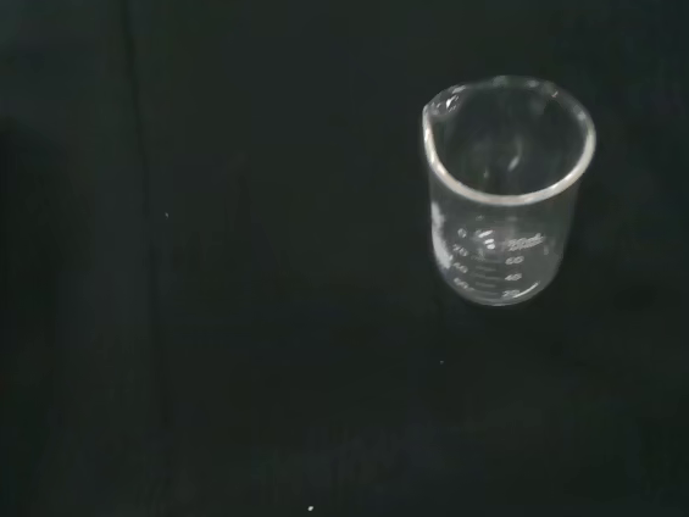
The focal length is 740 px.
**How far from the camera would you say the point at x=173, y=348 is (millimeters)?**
Roughly 301 millimeters.

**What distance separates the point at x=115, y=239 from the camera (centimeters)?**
Looks like 33.3 centimeters.

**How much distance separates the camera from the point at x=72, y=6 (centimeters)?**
Somewhere near 41.9 centimeters.

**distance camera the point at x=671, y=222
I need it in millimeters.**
Around 304 millimeters.

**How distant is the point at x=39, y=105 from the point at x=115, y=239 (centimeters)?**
It's about 10.1 centimeters.

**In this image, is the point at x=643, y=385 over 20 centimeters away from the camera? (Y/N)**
Y.

